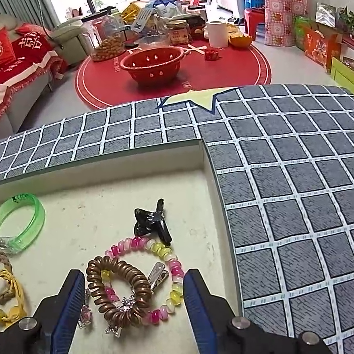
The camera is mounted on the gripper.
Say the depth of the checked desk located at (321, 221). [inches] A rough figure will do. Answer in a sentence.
From where the picture was taken, the checked desk located at (321, 221) is about 8 in away.
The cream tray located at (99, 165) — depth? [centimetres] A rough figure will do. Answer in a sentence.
Seen from the camera, the cream tray located at (99, 165) lies at a depth of 24 cm.
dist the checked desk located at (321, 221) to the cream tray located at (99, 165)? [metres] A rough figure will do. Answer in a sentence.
Going straight from the checked desk located at (321, 221) to the cream tray located at (99, 165) covers 0.22 m.
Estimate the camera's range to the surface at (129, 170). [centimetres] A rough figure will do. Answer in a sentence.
In camera coordinates, the surface at (129, 170) has a depth of 24 cm.
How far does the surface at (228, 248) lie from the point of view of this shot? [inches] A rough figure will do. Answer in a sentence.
The range from the camera to the surface at (228, 248) is 6 in.
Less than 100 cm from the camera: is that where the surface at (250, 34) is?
Nope.
